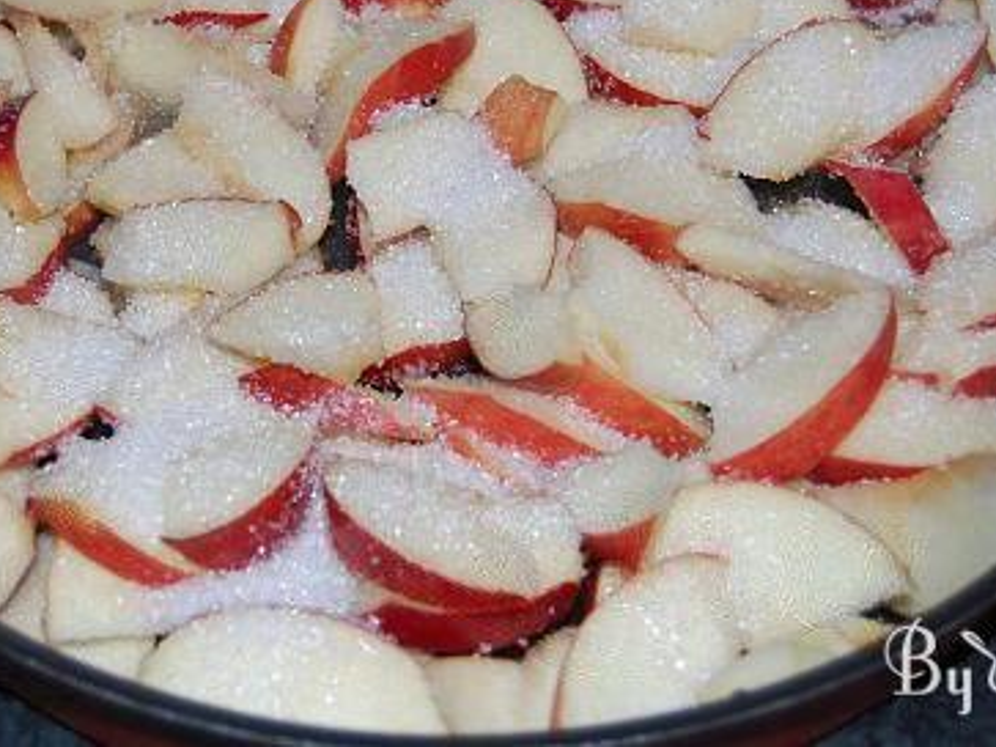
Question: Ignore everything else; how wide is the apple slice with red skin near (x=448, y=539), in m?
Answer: 0.025 m

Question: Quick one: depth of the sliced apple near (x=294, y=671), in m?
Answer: 0.550 m

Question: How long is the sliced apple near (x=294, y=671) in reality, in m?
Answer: 0.055 m

